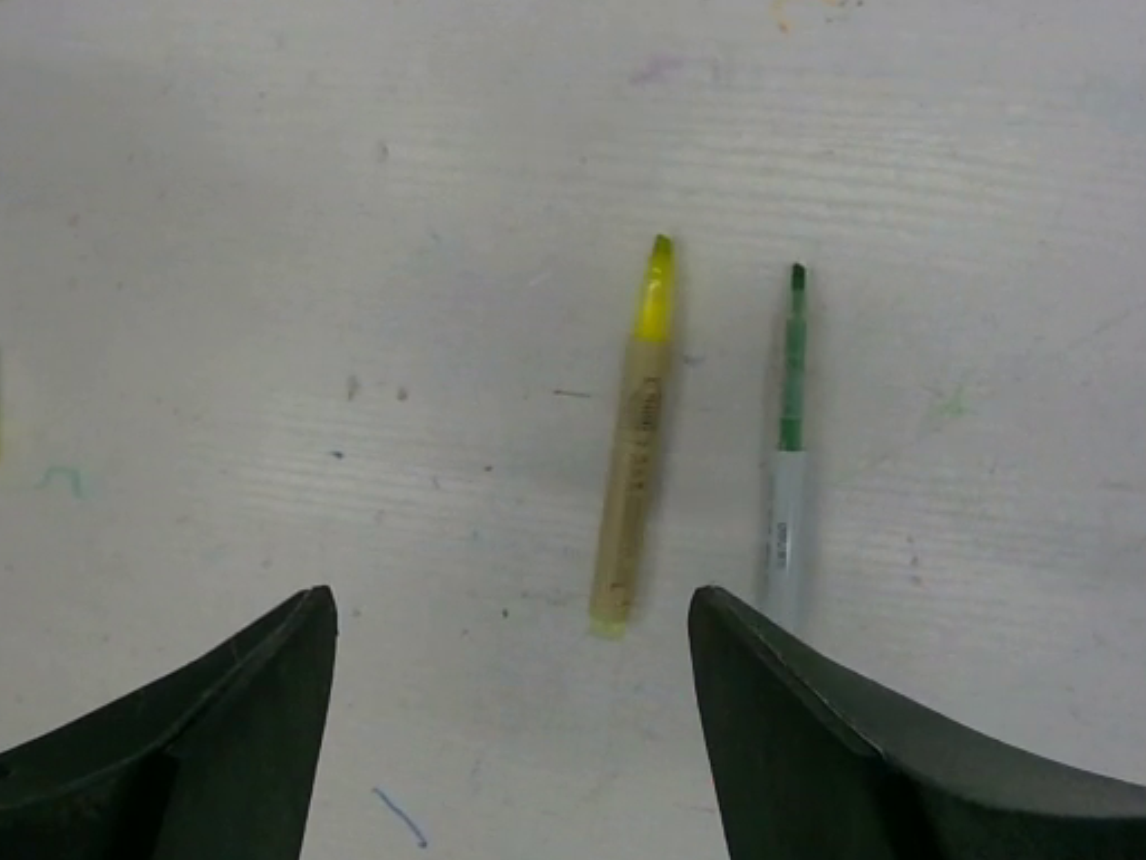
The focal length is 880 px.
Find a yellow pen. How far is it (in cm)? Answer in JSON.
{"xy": [646, 360], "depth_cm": 22.1}
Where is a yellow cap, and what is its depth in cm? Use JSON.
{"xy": [657, 300], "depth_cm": 22.0}
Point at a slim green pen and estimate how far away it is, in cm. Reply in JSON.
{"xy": [791, 461], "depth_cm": 22.3}
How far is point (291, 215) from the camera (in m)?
0.244
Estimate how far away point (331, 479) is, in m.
0.256
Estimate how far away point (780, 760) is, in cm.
9.5
